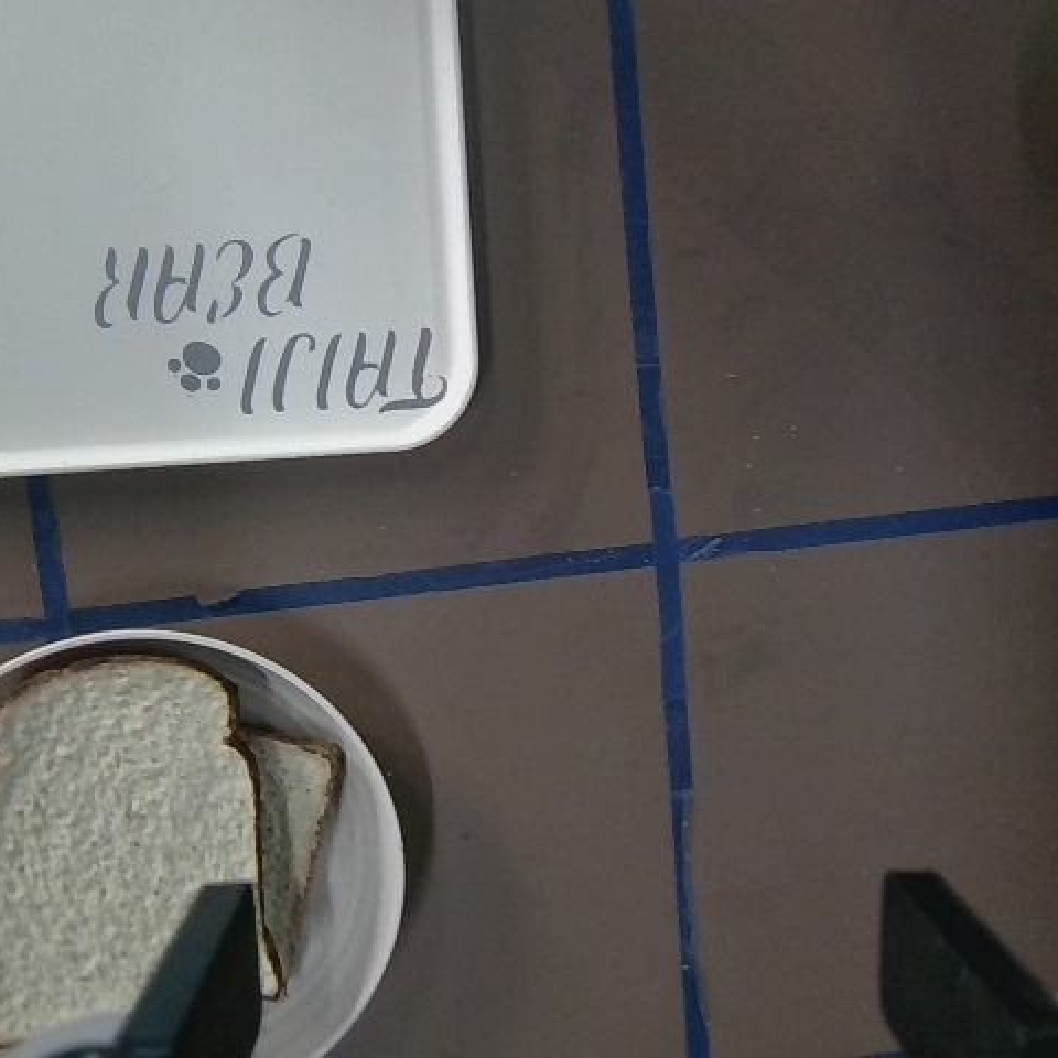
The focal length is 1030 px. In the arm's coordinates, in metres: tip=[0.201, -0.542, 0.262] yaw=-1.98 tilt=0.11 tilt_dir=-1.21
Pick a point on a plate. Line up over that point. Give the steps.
Plate: at (358, 891)
Where the gripper would land: (469, 646)
Error right in the picture ≈ -0.048 m
Error up in the picture ≈ -0.099 m
Picture right, in the arm's axes = (cos(yaw), sin(yaw)) = (cos(-1.98), sin(-1.98)) = (-0.398, -0.917)
Picture up, in the arm's axes = (-sin(yaw), cos(yaw)) = (0.917, -0.398)
Move = error right · picture right + error up · picture up = -0.048 · (-0.398, -0.917) + (-0.099) · (0.917, -0.398) = (-0.072, 0.083) m
New position = tip + move = (0.201, -0.542) + (-0.072, 0.083) = (0.129, -0.459) m
Length of the move = √((-0.072)² + 0.083²) = 0.110 m
Lined up before moving (within 0.02 m)? 0.110 ≥ 0.02, so no
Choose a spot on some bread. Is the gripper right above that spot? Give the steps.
Bread: at (117, 783)
Where the gripper would land: (469, 646)
Error right in the picture ≈ -0.134 m
Error up in the picture ≈ -0.042 m
Picture right, in the arm's axes = (cos(yaw), sin(yaw)) = (cos(-1.98), sin(-1.98)) = (-0.398, -0.917)
Picture up, in the arm's axes = (-sin(yaw), cos(yaw)) = (0.917, -0.398)
Move = error right · picture right + error up · picture up = -0.134 · (-0.398, -0.917) + (-0.042) · (0.917, -0.398) = (0.015, 0.140) m
New position = tip + move = (0.201, -0.542) + (0.015, 0.140) = (0.216, -0.402) m
Length of the move = √(0.015² + 0.140²) = 0.141 m
Lined up (within 0.02 m)? 0.141 ≥ 0.02, so no
